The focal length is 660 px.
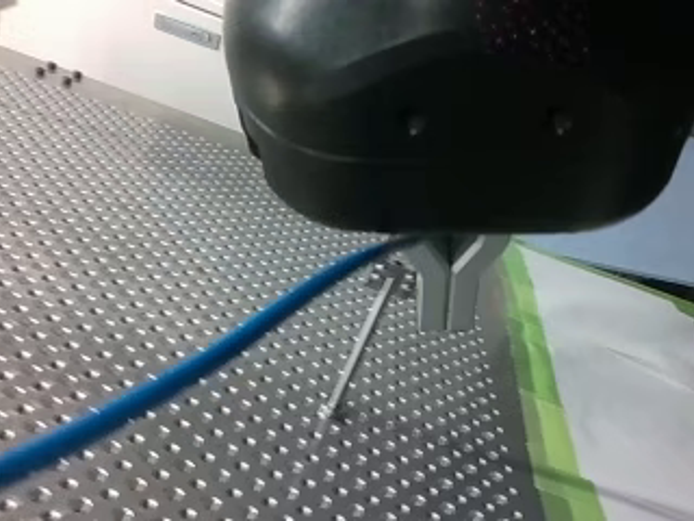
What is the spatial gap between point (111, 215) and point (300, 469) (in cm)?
28.9

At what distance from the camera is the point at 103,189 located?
601 millimetres

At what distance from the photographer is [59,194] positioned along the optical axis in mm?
570

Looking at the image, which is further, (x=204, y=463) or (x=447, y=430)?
(x=447, y=430)

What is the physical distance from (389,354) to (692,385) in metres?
0.40

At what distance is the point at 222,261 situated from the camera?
1.850 feet

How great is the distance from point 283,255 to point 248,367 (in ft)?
0.55

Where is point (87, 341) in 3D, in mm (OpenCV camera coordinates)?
(-164, 52, 432)

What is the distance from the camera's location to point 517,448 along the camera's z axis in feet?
1.57

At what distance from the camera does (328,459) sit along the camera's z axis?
1.338ft

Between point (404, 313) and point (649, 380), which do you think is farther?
point (649, 380)

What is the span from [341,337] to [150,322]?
0.14 meters

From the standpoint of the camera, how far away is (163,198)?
626mm

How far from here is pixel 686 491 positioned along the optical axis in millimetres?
508

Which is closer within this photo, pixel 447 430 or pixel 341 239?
pixel 447 430

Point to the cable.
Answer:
(148, 391)

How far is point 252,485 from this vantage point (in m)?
0.37

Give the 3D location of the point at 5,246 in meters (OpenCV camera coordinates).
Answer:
(-0.240, -0.010, 0.487)
